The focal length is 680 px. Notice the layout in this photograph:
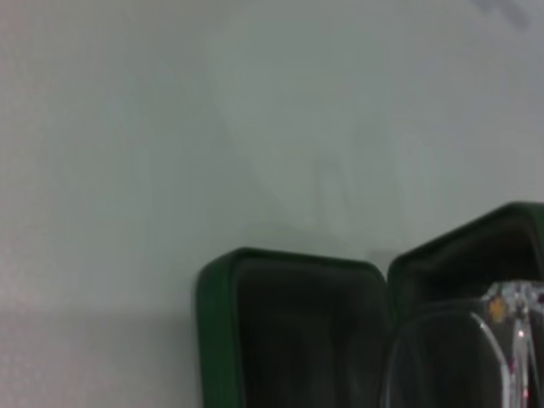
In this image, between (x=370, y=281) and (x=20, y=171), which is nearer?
(x=20, y=171)

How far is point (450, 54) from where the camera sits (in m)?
0.33

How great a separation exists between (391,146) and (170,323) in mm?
130

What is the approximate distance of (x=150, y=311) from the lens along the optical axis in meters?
0.18

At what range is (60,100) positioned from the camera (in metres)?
0.18

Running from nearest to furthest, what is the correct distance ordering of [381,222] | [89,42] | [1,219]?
1. [1,219]
2. [89,42]
3. [381,222]

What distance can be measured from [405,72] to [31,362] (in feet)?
0.67

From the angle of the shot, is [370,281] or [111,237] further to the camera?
[370,281]

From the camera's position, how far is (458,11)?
34.9 centimetres

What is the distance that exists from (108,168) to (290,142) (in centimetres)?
7.2

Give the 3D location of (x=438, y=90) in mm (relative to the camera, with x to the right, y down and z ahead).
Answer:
(74, -51, 310)

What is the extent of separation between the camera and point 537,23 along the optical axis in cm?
40.7

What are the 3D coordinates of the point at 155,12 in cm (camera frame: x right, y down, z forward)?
(-3.7, -6.1, 21.7)

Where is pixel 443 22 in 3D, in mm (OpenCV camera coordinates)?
(83, -88, 336)

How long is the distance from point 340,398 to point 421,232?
0.08 meters

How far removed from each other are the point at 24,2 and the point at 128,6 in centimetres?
3.4

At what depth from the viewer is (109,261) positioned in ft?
0.58

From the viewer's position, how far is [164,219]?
191 millimetres

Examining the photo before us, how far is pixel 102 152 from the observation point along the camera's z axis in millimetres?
186

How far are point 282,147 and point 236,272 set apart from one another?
5.6 centimetres

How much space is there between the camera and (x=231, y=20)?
238 mm

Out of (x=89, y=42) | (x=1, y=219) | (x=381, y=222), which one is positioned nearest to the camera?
(x=1, y=219)
